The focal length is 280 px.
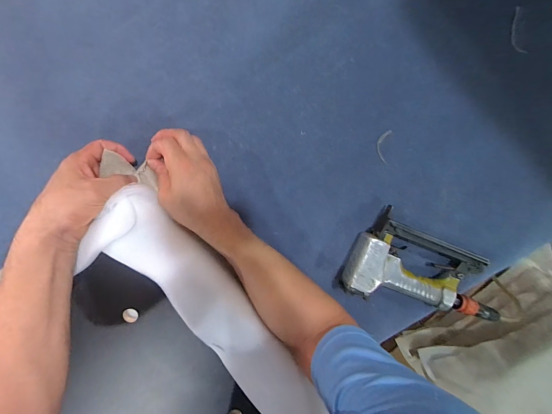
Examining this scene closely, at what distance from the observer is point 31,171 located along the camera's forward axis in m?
0.411

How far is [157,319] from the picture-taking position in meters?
0.390

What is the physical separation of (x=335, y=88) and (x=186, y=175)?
0.800ft

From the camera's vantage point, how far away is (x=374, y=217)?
1.431ft

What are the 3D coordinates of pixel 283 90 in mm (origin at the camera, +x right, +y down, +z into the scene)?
(11, -168, 403)

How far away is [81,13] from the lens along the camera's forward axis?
386 millimetres

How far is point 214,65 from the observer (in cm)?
39.7

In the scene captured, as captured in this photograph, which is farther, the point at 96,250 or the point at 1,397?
the point at 96,250

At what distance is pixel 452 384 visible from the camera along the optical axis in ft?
2.784

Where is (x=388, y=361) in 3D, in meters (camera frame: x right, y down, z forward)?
(0.124, 0.171, 0.311)

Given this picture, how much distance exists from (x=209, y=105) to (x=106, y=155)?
15.5 cm

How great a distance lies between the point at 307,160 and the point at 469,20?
31.0 centimetres

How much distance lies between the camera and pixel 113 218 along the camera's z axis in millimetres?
346

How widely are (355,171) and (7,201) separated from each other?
20.56 inches

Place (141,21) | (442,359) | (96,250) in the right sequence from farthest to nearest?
(442,359)
(141,21)
(96,250)

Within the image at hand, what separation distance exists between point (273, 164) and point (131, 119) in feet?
0.710

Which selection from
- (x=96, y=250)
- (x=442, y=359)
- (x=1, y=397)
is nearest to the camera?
(x=1, y=397)

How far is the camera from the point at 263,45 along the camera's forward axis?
15.39 inches

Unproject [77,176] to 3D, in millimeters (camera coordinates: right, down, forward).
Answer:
(-236, -37, 334)

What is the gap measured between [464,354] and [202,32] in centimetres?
113.0

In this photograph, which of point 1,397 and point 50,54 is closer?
point 1,397

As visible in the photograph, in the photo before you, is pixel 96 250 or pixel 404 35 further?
pixel 404 35

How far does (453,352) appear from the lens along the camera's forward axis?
3.032ft
